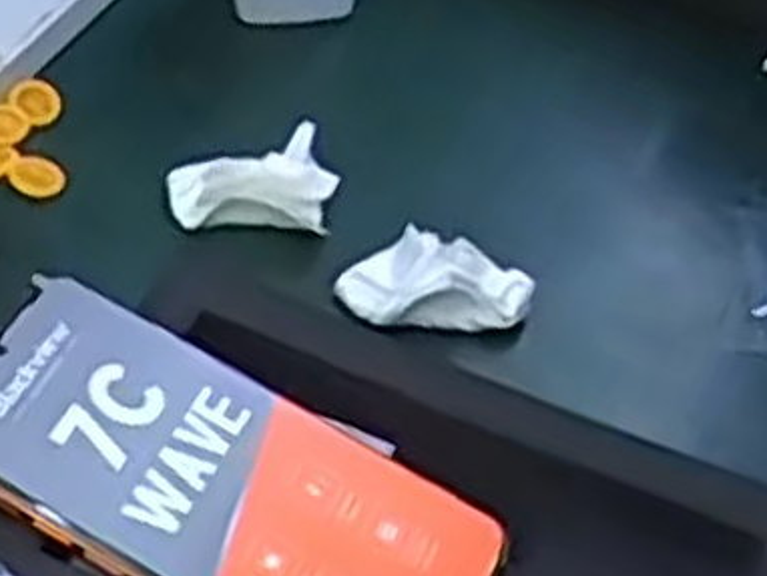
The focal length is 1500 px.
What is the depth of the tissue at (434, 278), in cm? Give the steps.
Endpoints: (335, 281), (534, 293)
Real size ≈ 6.7 cm
Size in the image = √((534 - 335)² + (293 - 281)²) = 199 px
Depth = focal length × real size / size in the image = 1500 × 6.7 / 199 = 50.5 cm
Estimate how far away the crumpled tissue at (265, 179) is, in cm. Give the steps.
Endpoints: (165, 178), (339, 178)
Real size ≈ 6.3 cm
Size in the image = 339 - 165 = 174 px
Depth = focal length × real size / size in the image = 1500 × 6.3 / 174 = 54.3 cm
